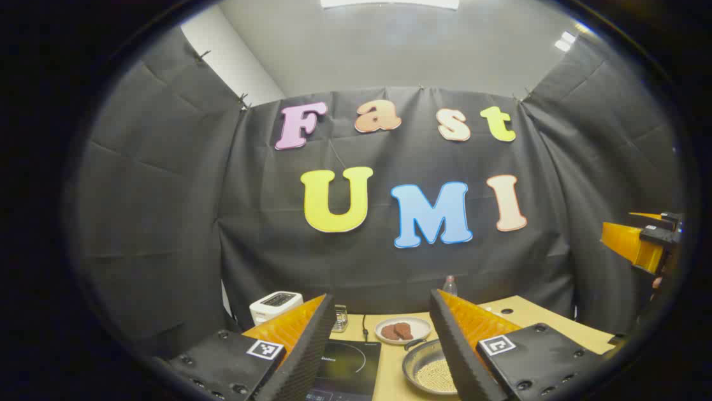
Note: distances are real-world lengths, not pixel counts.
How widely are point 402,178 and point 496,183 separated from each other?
0.495m

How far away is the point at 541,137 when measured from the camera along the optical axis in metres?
0.775

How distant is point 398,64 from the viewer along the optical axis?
6.088 ft

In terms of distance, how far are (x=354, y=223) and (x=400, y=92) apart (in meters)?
0.941

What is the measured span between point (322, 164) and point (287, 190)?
9.20 inches

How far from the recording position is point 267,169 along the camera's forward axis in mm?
1051

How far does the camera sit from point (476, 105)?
970 millimetres

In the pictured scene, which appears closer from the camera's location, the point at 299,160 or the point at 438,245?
the point at 438,245

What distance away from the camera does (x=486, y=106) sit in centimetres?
95.4

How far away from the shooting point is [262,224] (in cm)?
97.8

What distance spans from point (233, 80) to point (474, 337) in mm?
2277

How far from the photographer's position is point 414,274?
33.18 inches

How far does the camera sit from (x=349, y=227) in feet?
3.049

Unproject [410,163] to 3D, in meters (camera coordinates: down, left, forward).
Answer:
(-0.208, -0.266, 0.958)

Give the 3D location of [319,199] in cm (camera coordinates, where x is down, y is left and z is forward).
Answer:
(-0.8, 17.9, 97.0)

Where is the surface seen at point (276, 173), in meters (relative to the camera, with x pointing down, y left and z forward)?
(-0.169, 0.433, 1.038)

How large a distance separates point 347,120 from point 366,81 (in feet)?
5.379

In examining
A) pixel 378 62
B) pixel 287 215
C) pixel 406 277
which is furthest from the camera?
pixel 378 62

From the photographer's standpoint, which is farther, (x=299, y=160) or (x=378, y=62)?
(x=378, y=62)

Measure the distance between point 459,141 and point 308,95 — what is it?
1.012 m

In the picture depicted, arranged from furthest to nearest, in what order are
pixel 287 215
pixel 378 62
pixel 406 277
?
1. pixel 378 62
2. pixel 287 215
3. pixel 406 277

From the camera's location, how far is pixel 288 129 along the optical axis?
112.2cm

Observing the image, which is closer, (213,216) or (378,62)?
(213,216)
